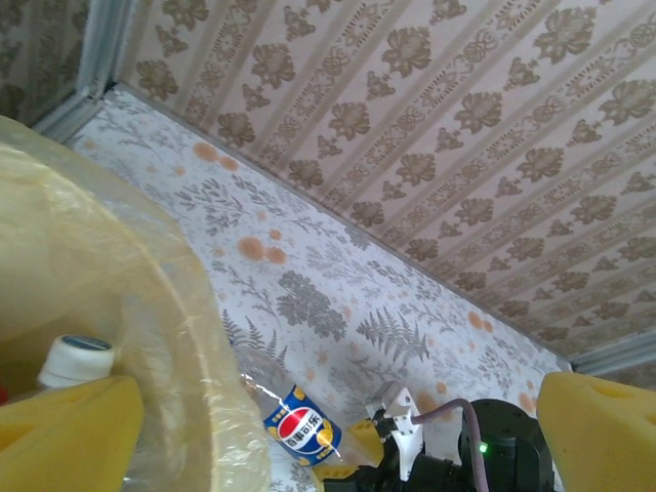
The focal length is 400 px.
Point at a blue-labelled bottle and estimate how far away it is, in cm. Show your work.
Position in the image: (294, 420)
Edge pixels: (273, 437), (311, 398)
Size in the image = √((311 − 273)² + (437 − 398)²) = 54 px
Actual size ≈ 5.6 cm
Distance from the camera = focal length × actual size ÷ size in the image = 400 × 5.6 ÷ 54 = 41.5 cm
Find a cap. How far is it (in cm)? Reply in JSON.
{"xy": [78, 359], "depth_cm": 19.9}
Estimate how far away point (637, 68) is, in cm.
51.4
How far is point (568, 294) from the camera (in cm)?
84.2
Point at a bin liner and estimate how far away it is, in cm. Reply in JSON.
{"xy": [96, 263], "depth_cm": 18.0}
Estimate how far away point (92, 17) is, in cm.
53.4
